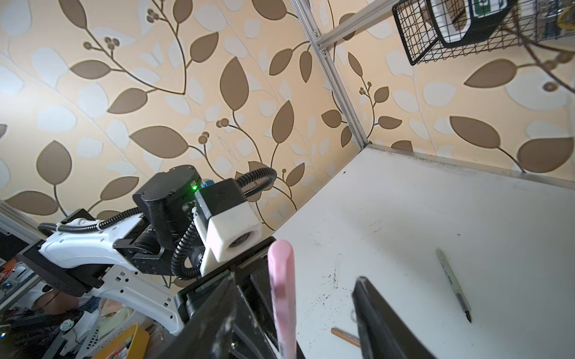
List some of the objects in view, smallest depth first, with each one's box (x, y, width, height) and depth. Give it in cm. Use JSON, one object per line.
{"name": "green marker", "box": [436, 248, 36, 75], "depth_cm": 35.4}
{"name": "yellow plastic container", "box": [93, 323, 56, 36], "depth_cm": 71.8}

